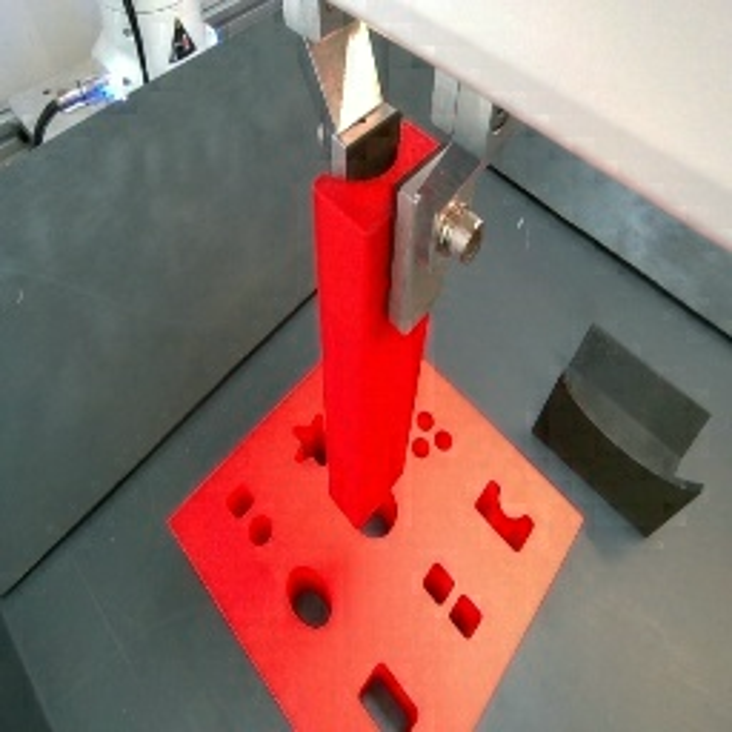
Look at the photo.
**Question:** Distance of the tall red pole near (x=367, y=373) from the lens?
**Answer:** about 16.1 centimetres

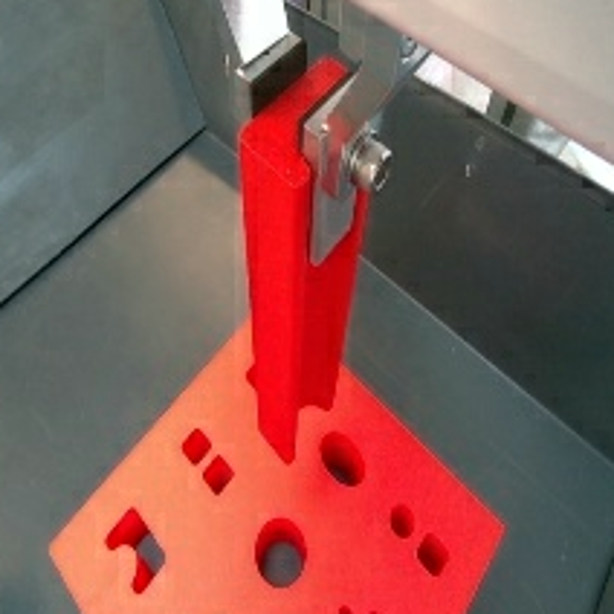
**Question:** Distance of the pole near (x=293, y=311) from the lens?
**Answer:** about 15.5 centimetres

